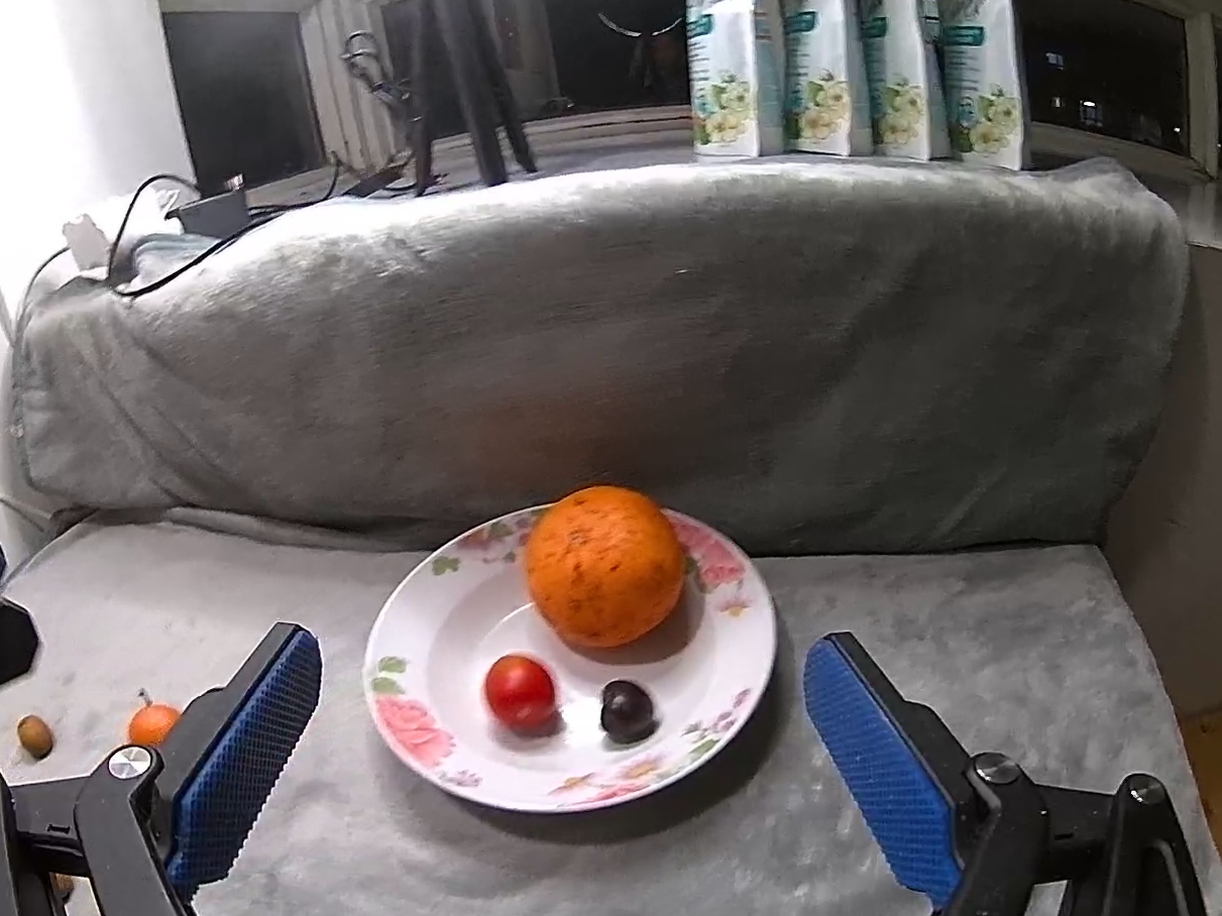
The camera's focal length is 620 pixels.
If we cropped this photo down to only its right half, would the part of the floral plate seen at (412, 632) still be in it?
no
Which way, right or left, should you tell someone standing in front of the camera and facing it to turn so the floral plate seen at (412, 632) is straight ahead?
right
